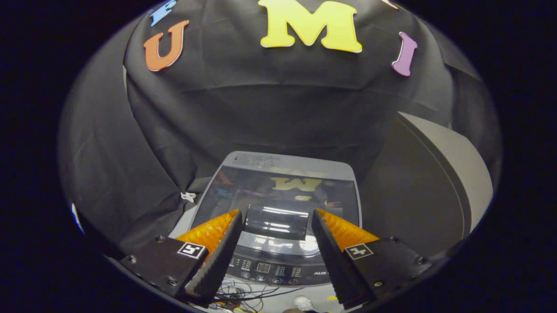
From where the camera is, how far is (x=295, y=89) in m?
0.358

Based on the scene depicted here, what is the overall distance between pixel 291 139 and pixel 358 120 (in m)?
0.222

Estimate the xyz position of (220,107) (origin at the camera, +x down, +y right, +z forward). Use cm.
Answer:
(-16.3, -17.0, 40.2)

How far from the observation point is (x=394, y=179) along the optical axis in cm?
47.3

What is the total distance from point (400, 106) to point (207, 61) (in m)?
0.589

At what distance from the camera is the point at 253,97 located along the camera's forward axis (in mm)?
377

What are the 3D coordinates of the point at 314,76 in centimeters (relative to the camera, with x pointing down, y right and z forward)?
(-23.1, 8.9, 32.5)

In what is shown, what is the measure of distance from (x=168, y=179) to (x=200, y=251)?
813 mm

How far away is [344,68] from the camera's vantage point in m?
0.299

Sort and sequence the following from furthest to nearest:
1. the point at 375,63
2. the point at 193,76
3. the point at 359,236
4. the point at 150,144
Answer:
the point at 150,144 > the point at 193,76 > the point at 375,63 > the point at 359,236

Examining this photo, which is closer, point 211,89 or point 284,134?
point 211,89

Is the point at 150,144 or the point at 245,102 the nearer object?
the point at 245,102

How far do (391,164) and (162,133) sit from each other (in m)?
0.917

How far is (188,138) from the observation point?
0.487 metres

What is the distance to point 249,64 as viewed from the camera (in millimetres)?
307

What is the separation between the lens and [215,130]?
0.461m

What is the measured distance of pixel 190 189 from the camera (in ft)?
2.094

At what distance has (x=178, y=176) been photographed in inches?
25.04

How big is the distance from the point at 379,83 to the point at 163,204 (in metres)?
1.186

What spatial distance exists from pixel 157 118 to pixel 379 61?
0.755 meters

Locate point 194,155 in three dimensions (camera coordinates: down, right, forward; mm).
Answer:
(-6, -334, 543)

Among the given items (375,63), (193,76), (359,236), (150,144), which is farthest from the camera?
(150,144)
